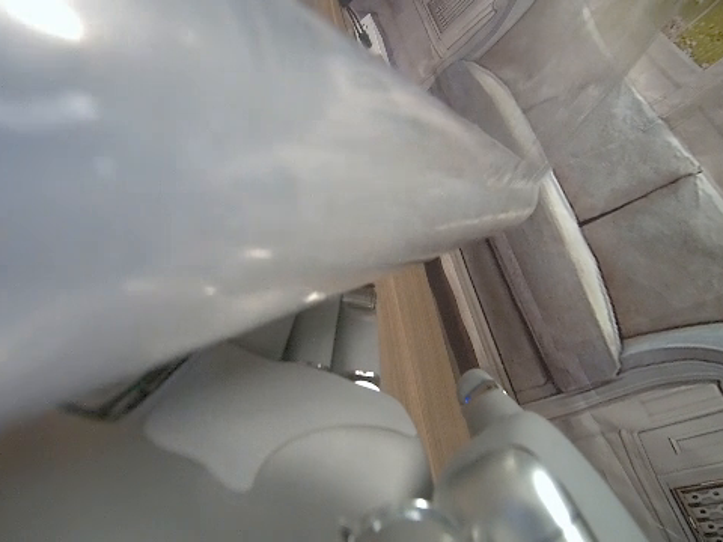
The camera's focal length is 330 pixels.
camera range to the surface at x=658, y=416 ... 404 mm.
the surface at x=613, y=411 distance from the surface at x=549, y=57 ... 501 mm.
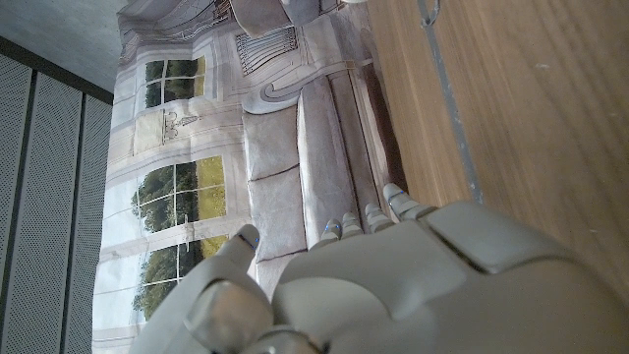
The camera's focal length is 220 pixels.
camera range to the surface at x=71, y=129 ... 1132 mm.
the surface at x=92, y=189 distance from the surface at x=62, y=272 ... 380 mm.
